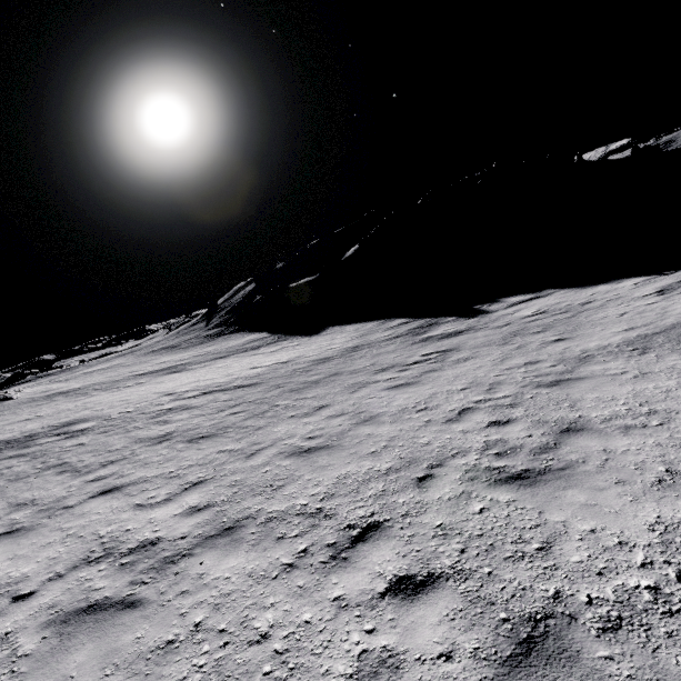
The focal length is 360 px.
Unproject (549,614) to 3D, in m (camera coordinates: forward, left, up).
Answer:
(3.10, -1.80, -2.37)

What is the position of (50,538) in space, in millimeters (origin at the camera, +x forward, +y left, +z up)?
(6246, 5154, -3523)

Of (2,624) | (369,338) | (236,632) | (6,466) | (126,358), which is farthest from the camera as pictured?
(126,358)

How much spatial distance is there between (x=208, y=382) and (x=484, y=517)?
55.6 ft

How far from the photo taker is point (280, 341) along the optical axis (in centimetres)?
3111

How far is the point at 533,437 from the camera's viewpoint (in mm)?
6161

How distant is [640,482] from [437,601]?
3.07 m

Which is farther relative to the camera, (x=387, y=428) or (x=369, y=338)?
(x=369, y=338)

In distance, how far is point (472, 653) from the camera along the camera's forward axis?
292 cm

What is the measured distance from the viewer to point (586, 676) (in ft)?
8.56

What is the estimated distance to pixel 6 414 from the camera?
22.7 m

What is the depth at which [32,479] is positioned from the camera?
9573mm

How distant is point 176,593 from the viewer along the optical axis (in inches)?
169

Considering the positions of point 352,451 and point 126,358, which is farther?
point 126,358

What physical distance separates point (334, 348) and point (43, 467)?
1390cm

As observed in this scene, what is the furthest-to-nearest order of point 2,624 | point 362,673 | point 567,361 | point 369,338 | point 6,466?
point 369,338
point 6,466
point 567,361
point 2,624
point 362,673

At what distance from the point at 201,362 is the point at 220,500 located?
2463 centimetres

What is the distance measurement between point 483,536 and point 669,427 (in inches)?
150

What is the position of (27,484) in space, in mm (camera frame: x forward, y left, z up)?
(9232, 8242, -3813)

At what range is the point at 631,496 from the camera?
4.29m

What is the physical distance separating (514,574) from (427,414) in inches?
183

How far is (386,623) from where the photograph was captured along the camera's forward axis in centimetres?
333

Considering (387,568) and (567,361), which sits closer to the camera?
(387,568)
